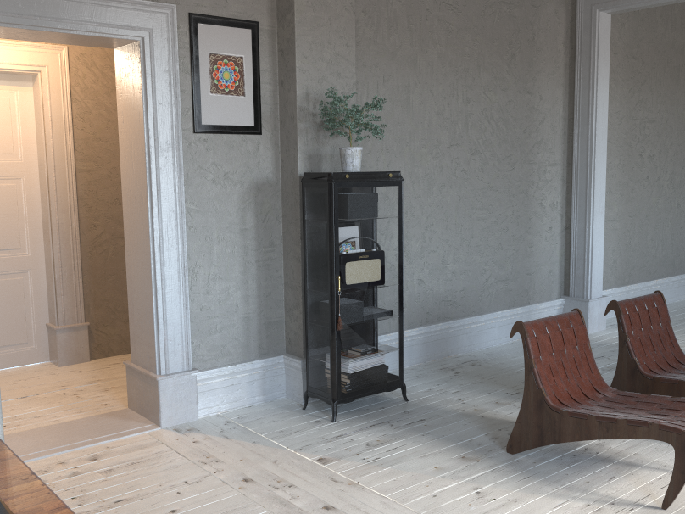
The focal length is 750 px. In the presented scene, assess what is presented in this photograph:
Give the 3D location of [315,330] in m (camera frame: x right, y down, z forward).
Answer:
(-0.16, 0.44, 4.53)

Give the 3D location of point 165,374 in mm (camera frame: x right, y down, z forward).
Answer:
(-1027, 684, 4405)

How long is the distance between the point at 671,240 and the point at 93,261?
19.0 ft

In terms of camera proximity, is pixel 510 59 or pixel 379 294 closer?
pixel 379 294

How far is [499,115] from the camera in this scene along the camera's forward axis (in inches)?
237

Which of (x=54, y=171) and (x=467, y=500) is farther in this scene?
(x=54, y=171)

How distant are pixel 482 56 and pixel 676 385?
3004mm

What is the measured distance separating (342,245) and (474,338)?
213 centimetres

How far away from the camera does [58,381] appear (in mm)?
5426

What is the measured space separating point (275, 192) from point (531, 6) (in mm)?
2909

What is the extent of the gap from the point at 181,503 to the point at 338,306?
146 cm

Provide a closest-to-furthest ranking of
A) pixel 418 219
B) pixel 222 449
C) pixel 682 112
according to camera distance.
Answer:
pixel 222 449, pixel 418 219, pixel 682 112

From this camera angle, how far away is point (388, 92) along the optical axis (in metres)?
5.29

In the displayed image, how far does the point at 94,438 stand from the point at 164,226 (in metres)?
1.25

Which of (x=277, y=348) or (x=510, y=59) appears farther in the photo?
(x=510, y=59)

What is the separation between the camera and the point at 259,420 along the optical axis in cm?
449

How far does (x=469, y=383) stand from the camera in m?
5.14

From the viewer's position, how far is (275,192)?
4.78 meters

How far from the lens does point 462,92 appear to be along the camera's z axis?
575 centimetres

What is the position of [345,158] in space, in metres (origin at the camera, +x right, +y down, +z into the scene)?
(0.02, -0.59, 4.48)

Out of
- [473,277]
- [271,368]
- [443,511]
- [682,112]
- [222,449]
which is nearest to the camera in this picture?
[443,511]

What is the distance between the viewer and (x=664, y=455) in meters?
3.80

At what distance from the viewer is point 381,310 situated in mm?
4595
